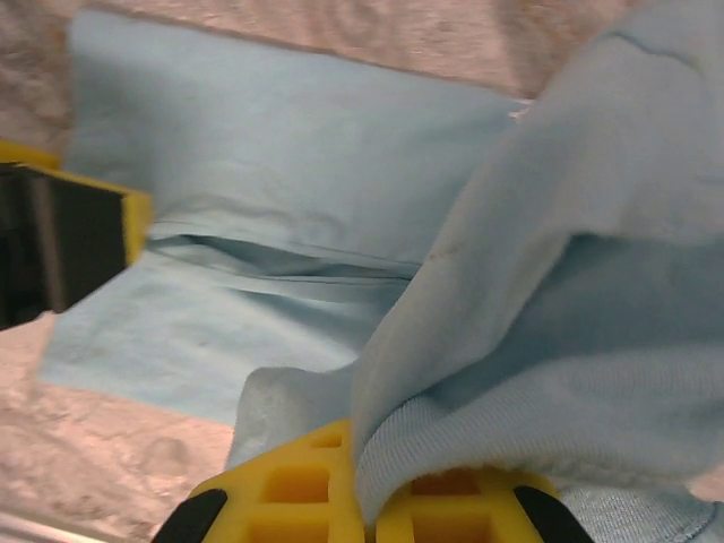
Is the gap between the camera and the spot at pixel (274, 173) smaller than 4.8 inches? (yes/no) no
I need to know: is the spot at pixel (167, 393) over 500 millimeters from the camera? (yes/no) no
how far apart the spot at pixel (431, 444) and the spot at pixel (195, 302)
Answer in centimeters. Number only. 23.1
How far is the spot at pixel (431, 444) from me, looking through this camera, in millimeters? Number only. 64
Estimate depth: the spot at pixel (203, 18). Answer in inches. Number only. 9.3
